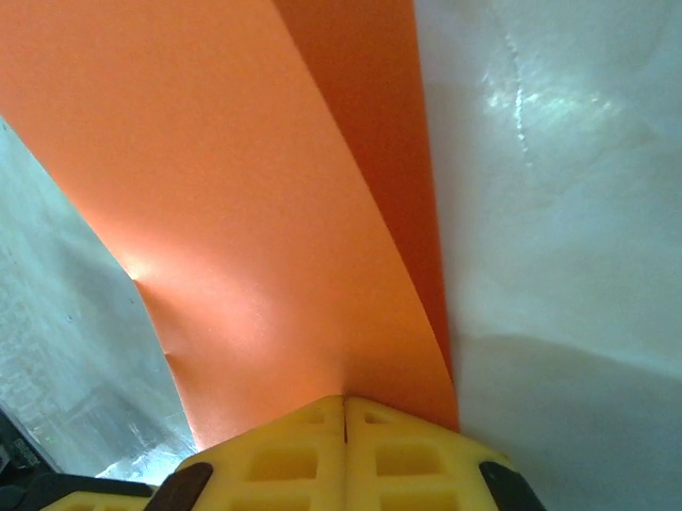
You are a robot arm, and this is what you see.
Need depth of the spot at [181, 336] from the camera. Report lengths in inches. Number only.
4.9
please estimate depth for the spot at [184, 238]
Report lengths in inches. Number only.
4.1
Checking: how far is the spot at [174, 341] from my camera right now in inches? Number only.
5.1
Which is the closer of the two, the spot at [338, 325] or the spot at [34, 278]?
spot at [338, 325]
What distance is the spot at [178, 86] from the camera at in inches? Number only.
3.3
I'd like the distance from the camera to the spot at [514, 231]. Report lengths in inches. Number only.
2.3
